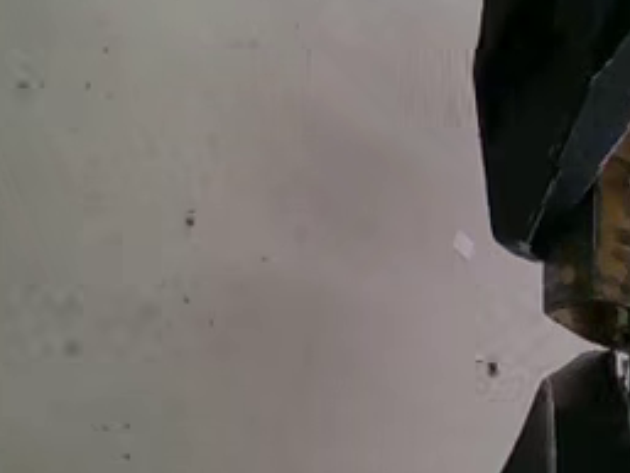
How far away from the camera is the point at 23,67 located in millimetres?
151

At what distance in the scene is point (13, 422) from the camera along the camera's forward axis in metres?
0.132

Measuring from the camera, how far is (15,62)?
150 millimetres

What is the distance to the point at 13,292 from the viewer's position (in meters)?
0.138

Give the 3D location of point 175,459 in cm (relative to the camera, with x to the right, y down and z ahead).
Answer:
(-2.1, 3.4, 14.8)

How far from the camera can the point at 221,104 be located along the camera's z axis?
0.176m

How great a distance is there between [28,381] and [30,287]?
13 mm

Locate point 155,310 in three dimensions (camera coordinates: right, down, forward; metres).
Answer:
(-0.024, 0.012, 0.154)

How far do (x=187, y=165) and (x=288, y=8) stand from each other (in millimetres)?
47

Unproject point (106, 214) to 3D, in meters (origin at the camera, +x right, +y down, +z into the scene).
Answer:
(-0.031, -0.003, 0.153)

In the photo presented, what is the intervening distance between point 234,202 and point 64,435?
0.171ft

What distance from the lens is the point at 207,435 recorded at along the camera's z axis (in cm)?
15.3

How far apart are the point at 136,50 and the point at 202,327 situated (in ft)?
0.153

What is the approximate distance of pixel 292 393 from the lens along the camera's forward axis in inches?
6.59

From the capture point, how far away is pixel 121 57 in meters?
0.164

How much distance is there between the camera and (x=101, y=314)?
14.7cm

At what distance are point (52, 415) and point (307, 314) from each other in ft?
0.174
